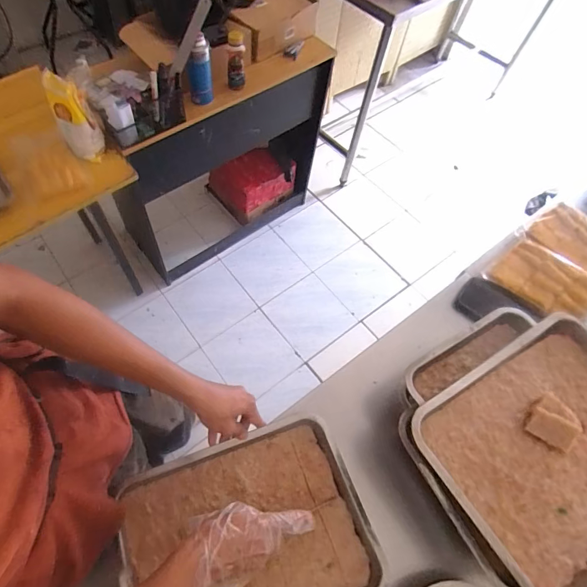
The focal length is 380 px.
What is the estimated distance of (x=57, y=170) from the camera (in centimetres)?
94.6

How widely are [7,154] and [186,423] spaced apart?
38.71 inches

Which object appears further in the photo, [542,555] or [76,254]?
[76,254]

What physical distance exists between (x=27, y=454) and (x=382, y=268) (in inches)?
65.63

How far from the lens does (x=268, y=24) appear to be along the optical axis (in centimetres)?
121.6

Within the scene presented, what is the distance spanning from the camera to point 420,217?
2039 millimetres

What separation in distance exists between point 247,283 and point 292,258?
9.96 inches

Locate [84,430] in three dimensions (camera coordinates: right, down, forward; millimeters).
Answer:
(-267, 173, 456)

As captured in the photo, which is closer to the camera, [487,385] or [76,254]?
[487,385]

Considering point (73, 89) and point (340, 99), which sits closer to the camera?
point (73, 89)

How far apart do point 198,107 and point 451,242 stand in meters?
1.375

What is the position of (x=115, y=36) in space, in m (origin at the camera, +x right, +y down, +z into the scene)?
(-1.116, -1.596, 2.234)

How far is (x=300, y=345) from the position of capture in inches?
63.12

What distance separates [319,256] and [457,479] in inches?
53.79

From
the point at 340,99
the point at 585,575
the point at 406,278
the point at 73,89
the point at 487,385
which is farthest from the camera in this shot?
the point at 340,99

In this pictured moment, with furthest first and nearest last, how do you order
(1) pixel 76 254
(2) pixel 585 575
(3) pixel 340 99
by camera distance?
1. (3) pixel 340 99
2. (1) pixel 76 254
3. (2) pixel 585 575

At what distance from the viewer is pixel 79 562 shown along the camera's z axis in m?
0.444

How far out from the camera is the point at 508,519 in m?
0.515

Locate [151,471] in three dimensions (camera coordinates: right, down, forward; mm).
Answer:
(-217, 269, 557)

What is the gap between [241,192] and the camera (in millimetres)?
1668

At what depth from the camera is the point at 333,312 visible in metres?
1.704

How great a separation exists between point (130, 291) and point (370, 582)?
4.632 feet

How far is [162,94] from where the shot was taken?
0.971 m
